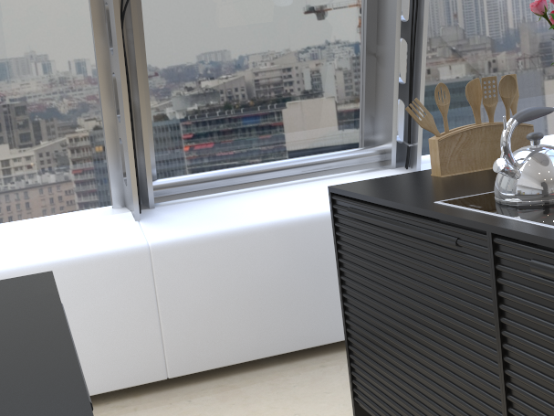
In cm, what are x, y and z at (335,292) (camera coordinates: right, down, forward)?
(25, 37, 359)

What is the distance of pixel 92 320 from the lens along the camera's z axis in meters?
3.26

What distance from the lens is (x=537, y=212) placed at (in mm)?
1912

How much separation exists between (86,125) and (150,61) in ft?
1.32

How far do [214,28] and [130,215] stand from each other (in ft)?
2.99

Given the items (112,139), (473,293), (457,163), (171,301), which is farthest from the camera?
(112,139)

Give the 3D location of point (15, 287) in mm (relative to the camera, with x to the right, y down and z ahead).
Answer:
(-578, 176, 1769)

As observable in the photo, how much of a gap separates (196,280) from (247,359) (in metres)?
0.42

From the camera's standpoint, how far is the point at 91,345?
10.7 ft

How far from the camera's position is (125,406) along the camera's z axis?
10.8 ft

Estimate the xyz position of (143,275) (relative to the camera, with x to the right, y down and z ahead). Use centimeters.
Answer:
(-55, 28, 330)

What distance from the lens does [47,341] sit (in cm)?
134

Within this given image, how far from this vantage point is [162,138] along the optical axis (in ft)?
12.1

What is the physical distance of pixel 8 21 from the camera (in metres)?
3.27

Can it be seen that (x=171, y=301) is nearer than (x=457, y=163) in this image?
No

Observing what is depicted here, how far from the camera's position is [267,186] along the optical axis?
387cm

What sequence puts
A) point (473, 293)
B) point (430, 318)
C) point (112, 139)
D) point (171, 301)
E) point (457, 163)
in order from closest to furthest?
point (473, 293) < point (430, 318) < point (457, 163) < point (171, 301) < point (112, 139)

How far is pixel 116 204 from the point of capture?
3721 millimetres

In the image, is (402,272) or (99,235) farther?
(99,235)

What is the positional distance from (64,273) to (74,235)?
0.22 meters

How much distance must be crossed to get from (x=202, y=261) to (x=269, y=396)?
608mm

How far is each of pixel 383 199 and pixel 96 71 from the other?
65.7 inches

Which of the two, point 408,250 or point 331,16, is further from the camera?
point 331,16
